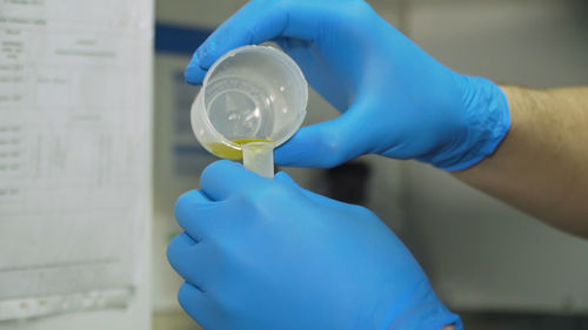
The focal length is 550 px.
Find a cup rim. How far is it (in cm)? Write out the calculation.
Position in the image: (265, 52)
Opposite edges: (196, 106), (303, 74)
Span in the image = sqrt((303 - 196)**2 + (106 - 74)**2) = 112 px
Real span ~ 6.2 cm
Distance = focal length * real span / span in the image = 550 * 6.2 / 112 = 30.4 cm
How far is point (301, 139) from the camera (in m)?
0.337
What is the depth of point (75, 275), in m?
0.385
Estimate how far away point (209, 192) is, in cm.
32.5
